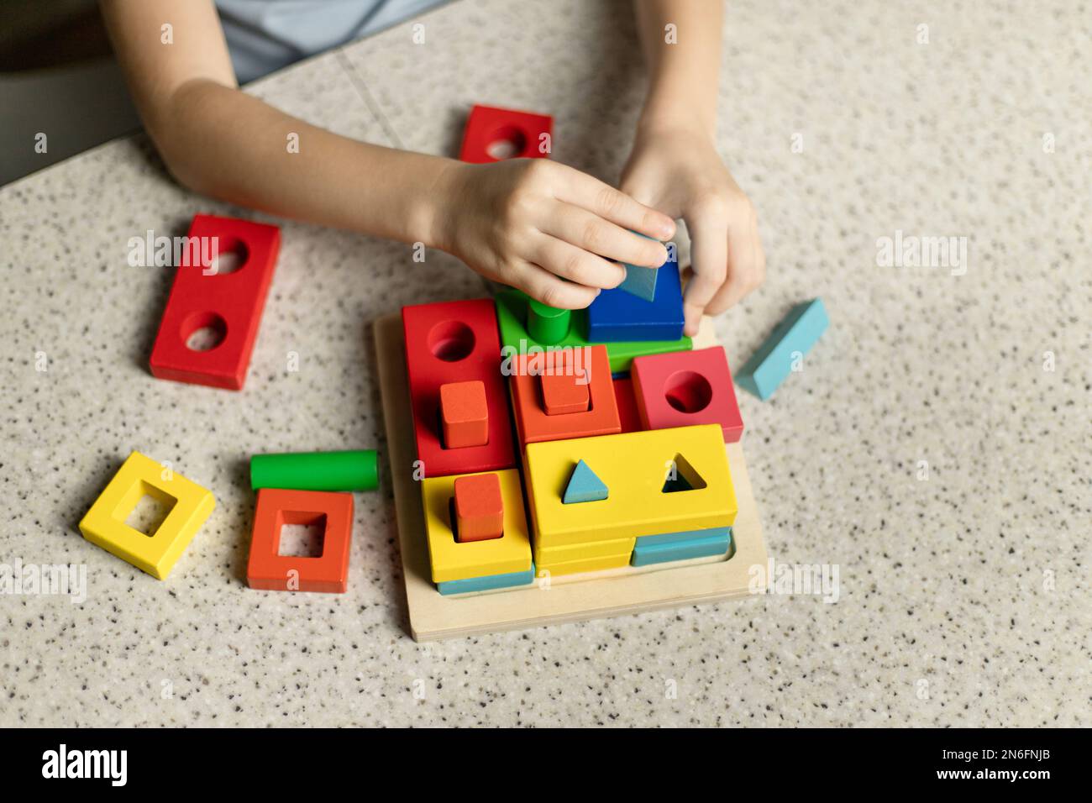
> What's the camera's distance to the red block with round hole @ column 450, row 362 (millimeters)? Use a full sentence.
The camera sees the red block with round hole @ column 450, row 362 at a depth of 777 millimeters.
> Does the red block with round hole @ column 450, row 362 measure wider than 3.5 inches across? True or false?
false
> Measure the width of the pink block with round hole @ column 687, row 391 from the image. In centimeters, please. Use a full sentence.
To grasp the pink block with round hole @ column 687, row 391, the gripper must open about 4.2 centimeters.
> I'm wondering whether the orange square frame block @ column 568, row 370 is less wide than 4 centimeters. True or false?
false
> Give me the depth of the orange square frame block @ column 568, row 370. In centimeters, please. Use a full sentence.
Relative to the camera, the orange square frame block @ column 568, row 370 sits at a depth of 75.0 centimeters.
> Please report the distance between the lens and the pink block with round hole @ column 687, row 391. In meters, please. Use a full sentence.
The pink block with round hole @ column 687, row 391 has a depth from the camera of 0.795 meters.
